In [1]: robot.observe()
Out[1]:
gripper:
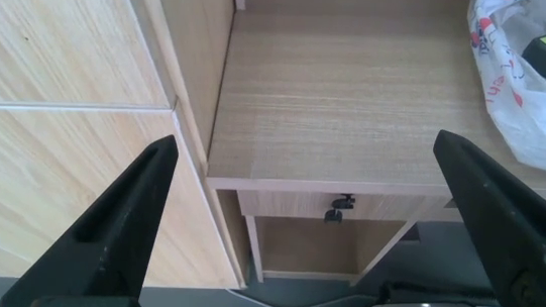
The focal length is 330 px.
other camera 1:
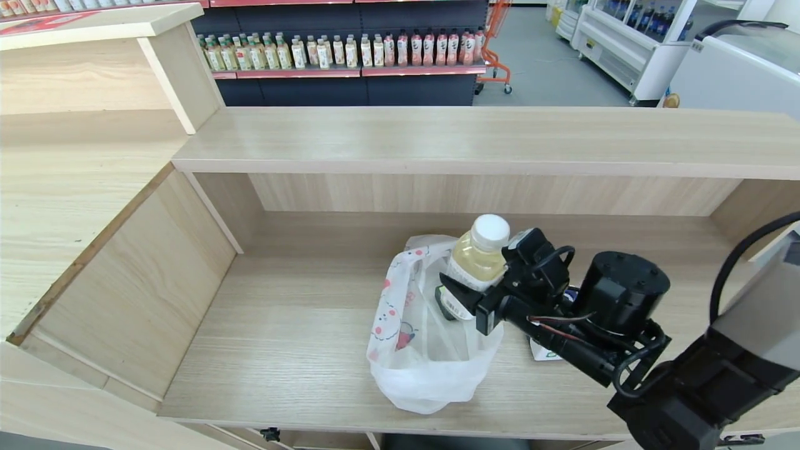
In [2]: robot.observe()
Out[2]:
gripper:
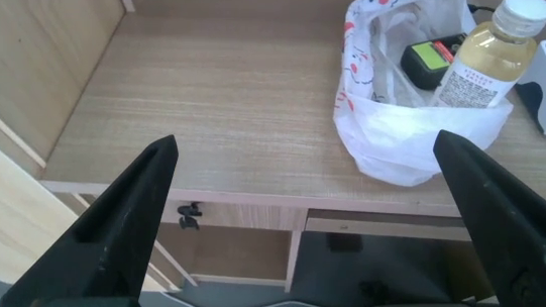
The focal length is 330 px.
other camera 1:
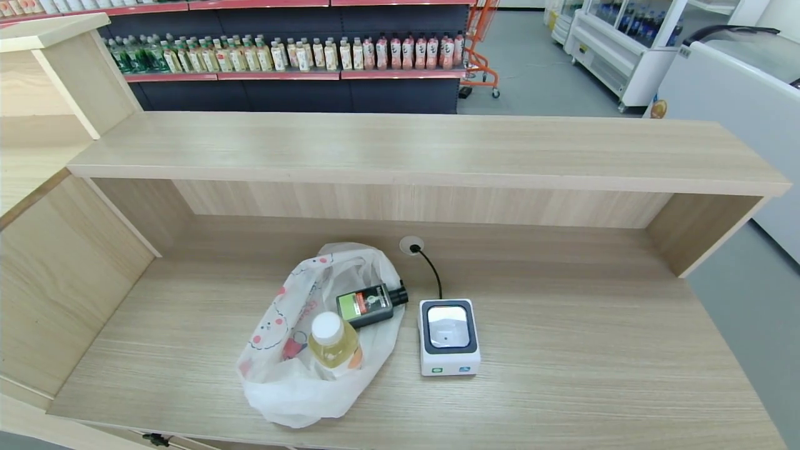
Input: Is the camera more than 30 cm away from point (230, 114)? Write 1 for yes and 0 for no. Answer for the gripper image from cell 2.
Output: 1
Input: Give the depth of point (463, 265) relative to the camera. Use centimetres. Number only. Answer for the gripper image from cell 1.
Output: 104.3
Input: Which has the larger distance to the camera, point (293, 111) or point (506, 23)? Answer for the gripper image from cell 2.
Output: point (293, 111)
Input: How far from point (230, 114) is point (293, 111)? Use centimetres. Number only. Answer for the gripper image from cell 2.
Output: 8.3
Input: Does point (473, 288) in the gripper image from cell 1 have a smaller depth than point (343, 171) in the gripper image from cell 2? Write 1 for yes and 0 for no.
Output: 0
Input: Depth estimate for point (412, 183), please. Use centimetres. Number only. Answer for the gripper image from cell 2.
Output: 37.8
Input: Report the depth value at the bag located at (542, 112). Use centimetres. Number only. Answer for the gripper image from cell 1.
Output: 34.7
